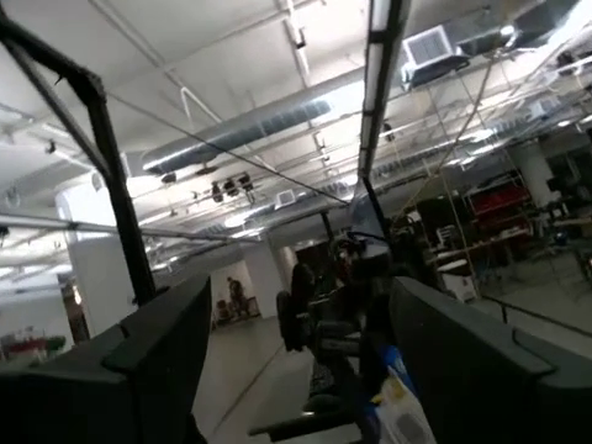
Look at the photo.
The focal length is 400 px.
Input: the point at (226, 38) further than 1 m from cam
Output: yes
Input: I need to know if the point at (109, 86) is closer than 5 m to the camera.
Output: yes
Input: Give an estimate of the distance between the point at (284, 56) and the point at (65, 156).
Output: 2.29 m
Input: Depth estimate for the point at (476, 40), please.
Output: 3.55 m
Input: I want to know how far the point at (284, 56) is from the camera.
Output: 3.49 m
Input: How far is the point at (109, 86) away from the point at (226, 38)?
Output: 1.01 m
